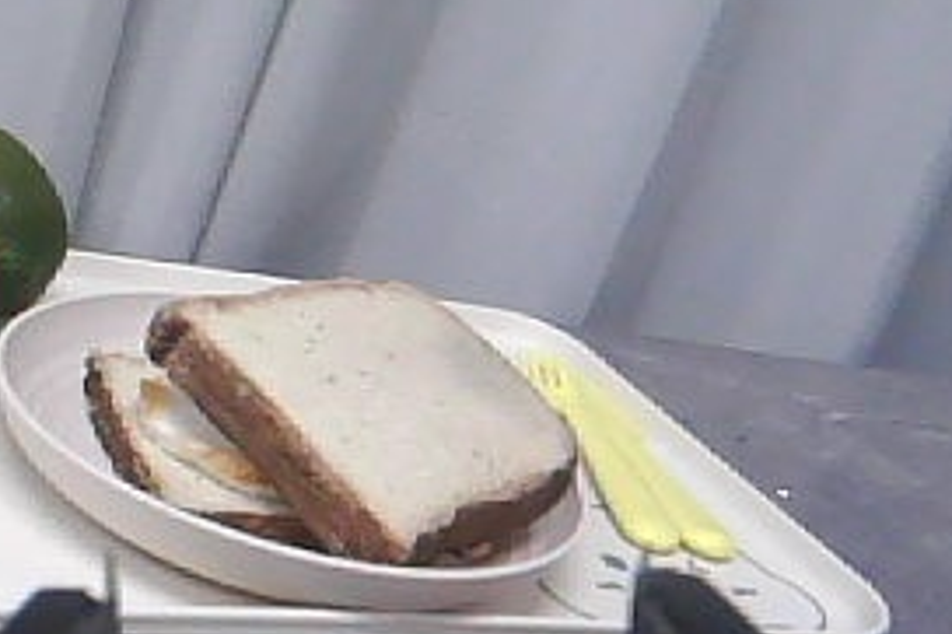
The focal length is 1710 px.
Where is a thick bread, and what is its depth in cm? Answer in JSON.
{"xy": [404, 436], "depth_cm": 52.6}
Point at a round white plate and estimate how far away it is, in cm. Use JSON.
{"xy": [47, 348], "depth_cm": 58.2}
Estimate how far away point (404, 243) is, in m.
0.838
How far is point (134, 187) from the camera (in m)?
0.749
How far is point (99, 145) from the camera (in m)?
0.744
